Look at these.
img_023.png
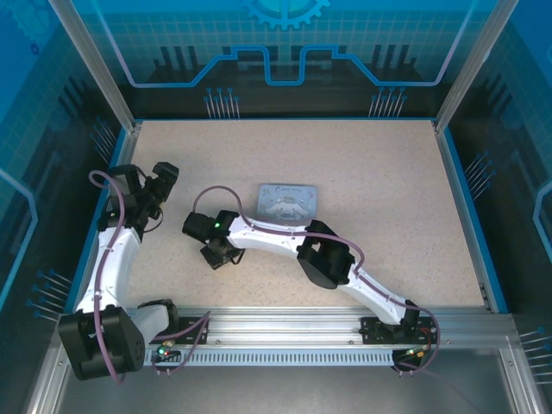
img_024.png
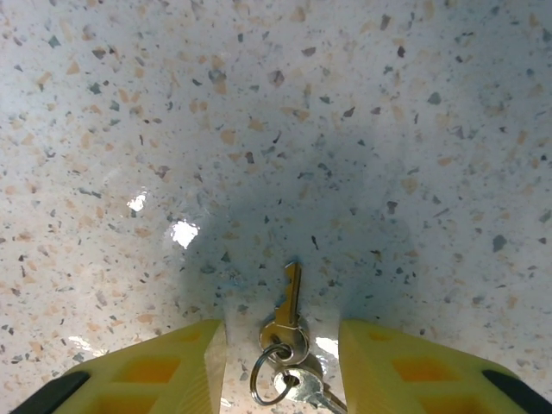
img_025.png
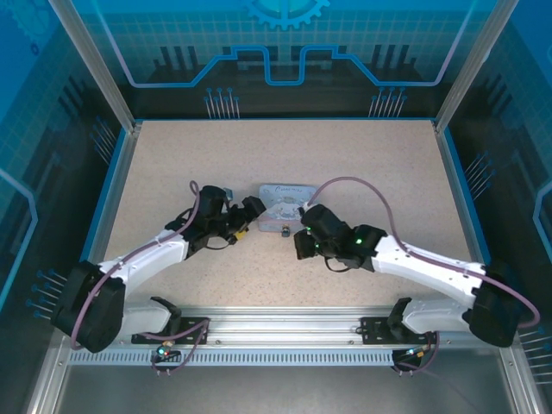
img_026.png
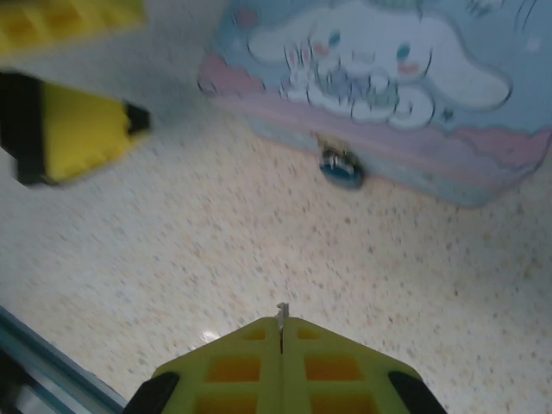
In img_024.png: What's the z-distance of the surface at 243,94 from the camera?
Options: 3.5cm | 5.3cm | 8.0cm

8.0cm

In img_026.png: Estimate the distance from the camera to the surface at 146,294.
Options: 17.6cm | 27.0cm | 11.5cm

27.0cm

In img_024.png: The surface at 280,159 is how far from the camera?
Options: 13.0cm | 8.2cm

8.2cm

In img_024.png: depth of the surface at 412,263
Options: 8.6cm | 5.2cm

8.6cm

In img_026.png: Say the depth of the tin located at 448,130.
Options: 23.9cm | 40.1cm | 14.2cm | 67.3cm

14.2cm

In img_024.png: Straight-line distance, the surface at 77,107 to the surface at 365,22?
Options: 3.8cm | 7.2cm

7.2cm

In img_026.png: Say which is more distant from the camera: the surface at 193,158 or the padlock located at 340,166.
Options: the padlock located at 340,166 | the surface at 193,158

the surface at 193,158

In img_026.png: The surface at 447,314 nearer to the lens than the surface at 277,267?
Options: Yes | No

Yes

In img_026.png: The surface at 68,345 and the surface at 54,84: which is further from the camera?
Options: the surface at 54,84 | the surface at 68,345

the surface at 68,345

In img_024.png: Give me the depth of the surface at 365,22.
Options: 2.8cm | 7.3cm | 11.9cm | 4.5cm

7.3cm

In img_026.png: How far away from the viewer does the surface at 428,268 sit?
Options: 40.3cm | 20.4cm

20.4cm

